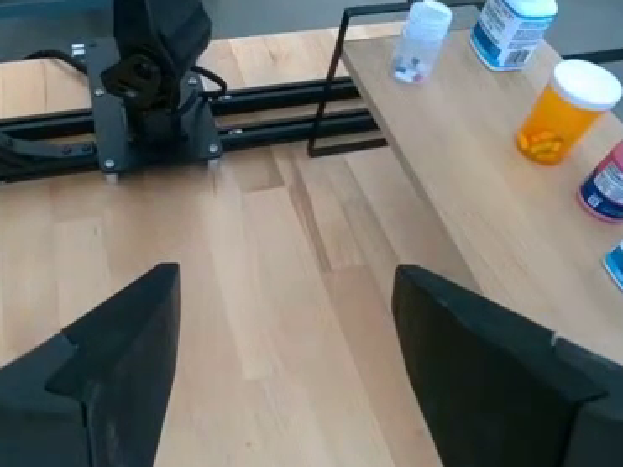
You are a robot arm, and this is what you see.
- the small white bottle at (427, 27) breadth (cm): 3.2
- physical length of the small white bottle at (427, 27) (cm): 6.5
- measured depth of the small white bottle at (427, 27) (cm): 42.3
